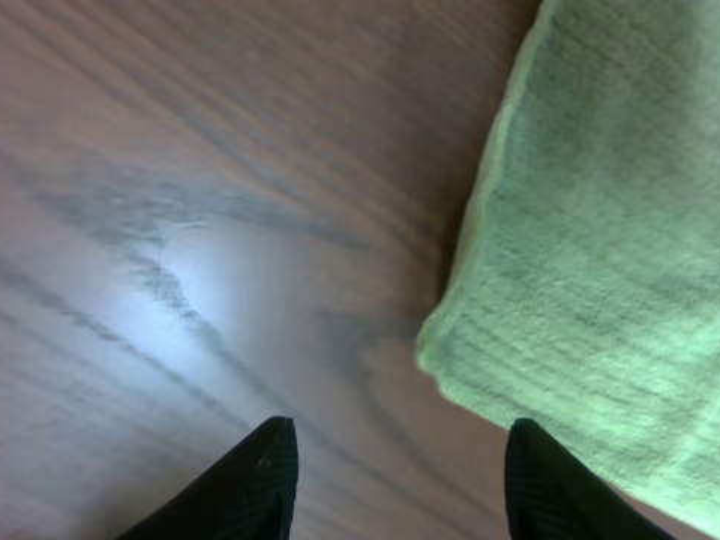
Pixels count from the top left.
How much further along its pointing direction must the tool tip go to reach the level of the cloth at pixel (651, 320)? Report lengths in centimetres. No need to be exact. Reply in plain English. I'd say 10 centimeters.
How far to the side of the end effector does the cloth lie? Report lengths in centimetres. No need to be exact. Reply in plain English. 10 centimeters to the right, approximately.
